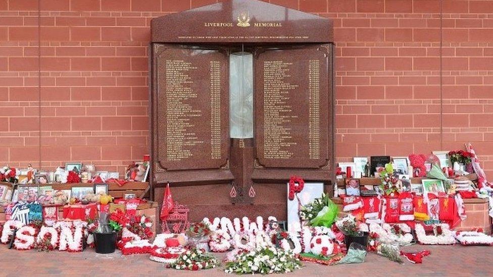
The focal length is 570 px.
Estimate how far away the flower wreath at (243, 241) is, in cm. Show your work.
Opposite edges: (232, 239), (255, 239)
Physical size ≈ 28.7 cm
Apparent size = 255 - 232 = 23 px
Depth = focal length · physical size / apparent size = 570 · 28.7 / 23 = 711.3 cm
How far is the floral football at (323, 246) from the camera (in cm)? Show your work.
Opposite edges: (310, 245), (333, 245)
Physical size ≈ 27.2 cm
Apparent size = 333 - 310 = 23 px
Depth = focal length · physical size / apparent size = 570 · 27.2 / 23 = 674.1 cm
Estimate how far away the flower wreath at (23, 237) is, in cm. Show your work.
Opposite edges: (25, 225), (25, 249)
Physical size ≈ 29.2 cm
Apparent size = 249 - 225 = 24 px
Depth = focal length · physical size / apparent size = 570 · 29.2 / 24 = 693.5 cm
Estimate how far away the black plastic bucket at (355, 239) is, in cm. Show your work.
Opposite edges: (344, 242), (368, 239)
Physical size ≈ 27.6 cm
Apparent size = √((368 - 344)² + (242 - 239)²) = 24 px
Depth = focal length · physical size / apparent size = 570 · 27.6 / 24 = 655.5 cm
